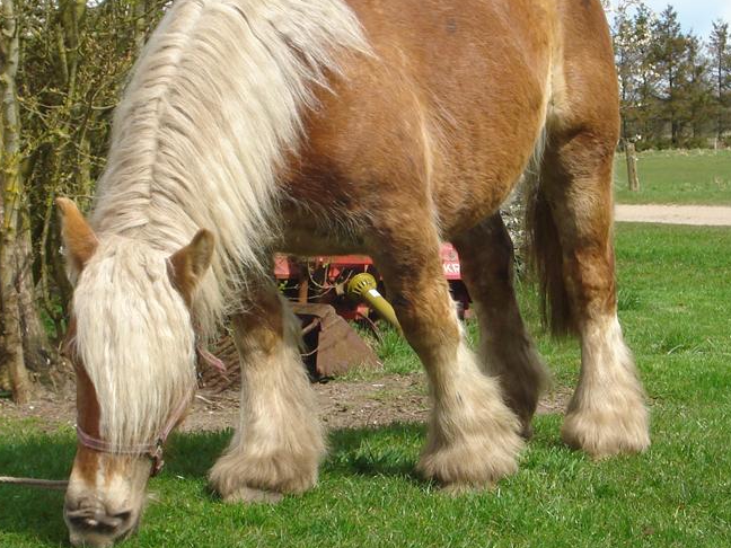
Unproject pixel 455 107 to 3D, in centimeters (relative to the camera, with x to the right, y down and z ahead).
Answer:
(38, -70, 501)

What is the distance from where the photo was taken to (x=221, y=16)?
4.45 meters

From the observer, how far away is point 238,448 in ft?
16.3

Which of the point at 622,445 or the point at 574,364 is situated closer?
the point at 622,445

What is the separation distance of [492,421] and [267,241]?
47.6 inches

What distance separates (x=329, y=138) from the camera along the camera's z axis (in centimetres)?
447

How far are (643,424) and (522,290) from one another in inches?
45.8

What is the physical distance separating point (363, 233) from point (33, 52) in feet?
12.3

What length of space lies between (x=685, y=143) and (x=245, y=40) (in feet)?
188

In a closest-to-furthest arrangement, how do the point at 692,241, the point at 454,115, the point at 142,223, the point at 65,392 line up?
the point at 142,223 < the point at 454,115 < the point at 65,392 < the point at 692,241

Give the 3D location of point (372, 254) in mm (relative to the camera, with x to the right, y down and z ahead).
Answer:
(29, -77, 4676)

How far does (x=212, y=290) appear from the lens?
13.5 ft

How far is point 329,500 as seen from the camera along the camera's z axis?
4846mm

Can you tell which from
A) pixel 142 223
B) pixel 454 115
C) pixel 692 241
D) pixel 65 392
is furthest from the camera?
pixel 692 241

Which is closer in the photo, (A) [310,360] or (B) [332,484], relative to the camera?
(B) [332,484]

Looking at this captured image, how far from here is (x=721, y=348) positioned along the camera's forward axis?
8.82 meters

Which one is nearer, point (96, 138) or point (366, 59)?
point (366, 59)

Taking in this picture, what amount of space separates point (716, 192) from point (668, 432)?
2375cm

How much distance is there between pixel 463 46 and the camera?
5138mm

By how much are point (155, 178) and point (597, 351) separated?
255 centimetres

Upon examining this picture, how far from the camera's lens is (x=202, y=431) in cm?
640

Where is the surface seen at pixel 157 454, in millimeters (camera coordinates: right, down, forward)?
(-692, 603, 4003)

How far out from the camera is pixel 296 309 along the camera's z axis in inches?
321
